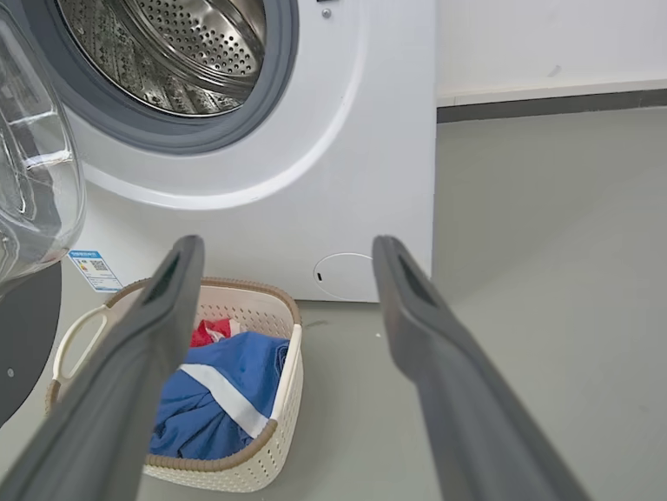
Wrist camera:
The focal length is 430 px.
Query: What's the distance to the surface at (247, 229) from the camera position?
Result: Approximately 59.2 cm.
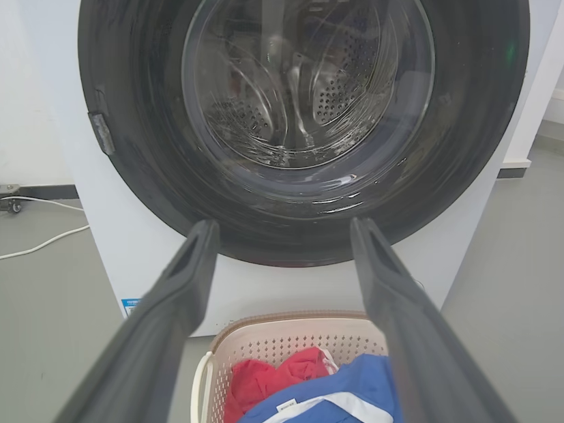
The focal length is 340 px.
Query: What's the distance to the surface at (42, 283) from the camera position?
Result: Approximately 80.1 cm.
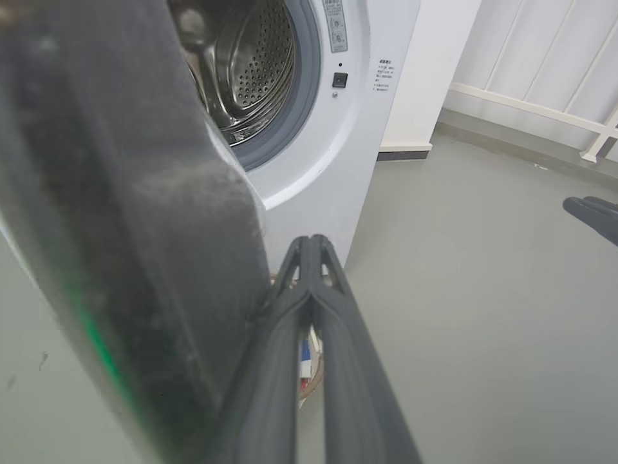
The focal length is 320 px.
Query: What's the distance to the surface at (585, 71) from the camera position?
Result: Approximately 130.0 cm.
